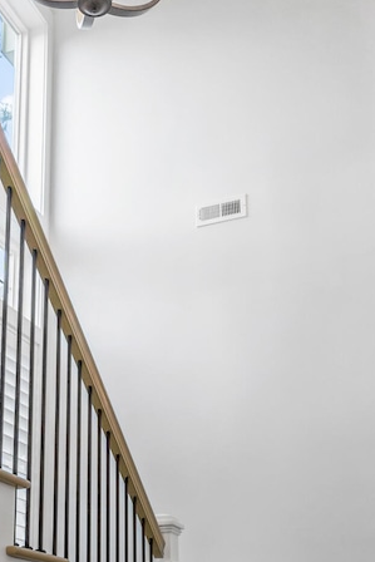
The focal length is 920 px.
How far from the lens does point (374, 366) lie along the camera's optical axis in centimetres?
442

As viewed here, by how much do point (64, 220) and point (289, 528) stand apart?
2312mm

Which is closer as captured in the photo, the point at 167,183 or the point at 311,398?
the point at 311,398

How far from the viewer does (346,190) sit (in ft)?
15.7

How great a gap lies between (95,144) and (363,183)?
1730 mm

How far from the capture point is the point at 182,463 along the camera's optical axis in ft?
15.4

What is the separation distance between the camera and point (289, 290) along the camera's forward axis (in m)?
4.76

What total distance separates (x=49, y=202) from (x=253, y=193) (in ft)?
4.41

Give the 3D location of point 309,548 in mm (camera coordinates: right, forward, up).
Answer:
(561, 4270, -1238)

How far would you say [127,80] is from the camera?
5.69 m

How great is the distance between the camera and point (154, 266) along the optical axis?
516cm

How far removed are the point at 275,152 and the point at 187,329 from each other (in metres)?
1.07

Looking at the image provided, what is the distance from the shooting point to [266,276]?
4846 millimetres

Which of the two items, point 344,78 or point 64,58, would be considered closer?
point 344,78

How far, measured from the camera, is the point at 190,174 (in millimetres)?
5273

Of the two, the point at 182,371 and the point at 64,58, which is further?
the point at 64,58

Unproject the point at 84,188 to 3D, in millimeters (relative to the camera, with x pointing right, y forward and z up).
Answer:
(-622, 5570, 556)

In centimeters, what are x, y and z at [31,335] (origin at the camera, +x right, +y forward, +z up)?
(-46, 272, -16)

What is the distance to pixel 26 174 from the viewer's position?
5610 mm

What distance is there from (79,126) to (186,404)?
1.98m

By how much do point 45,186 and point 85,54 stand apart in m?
0.92
